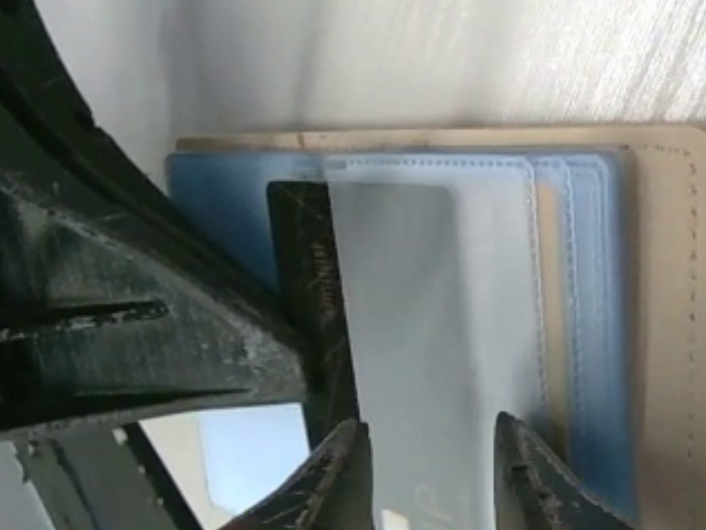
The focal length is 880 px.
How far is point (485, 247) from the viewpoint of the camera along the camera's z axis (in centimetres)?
14.7

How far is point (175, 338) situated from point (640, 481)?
105 millimetres

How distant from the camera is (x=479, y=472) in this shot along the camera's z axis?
15.7 cm

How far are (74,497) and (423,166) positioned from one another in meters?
0.299

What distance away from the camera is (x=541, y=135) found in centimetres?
14.0

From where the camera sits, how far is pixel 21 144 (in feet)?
0.629

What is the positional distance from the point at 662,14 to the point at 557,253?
0.038 metres

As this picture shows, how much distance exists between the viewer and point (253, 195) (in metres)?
0.203

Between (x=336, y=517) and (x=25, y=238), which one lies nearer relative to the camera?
(x=336, y=517)

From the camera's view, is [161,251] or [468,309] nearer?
[468,309]

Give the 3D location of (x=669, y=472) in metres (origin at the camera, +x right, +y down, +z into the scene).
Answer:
(0.048, 0.032, 0.127)

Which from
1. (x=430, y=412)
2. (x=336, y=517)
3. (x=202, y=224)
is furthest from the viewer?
(x=202, y=224)

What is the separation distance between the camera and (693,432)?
123 mm

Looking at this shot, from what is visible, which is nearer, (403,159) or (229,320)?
(403,159)

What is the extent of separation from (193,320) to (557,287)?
0.285 feet

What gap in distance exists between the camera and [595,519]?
95 mm

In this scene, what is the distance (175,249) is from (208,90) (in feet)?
0.198

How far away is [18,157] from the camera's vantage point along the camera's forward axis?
0.189 metres

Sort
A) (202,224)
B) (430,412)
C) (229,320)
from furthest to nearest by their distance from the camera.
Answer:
(202,224), (229,320), (430,412)

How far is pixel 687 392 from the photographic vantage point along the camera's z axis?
123 millimetres

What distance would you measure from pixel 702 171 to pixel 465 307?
0.050 metres

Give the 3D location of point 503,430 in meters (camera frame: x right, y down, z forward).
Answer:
(0.024, 0.027, 0.138)

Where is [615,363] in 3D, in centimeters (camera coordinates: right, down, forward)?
(3.9, 1.5, 12.7)
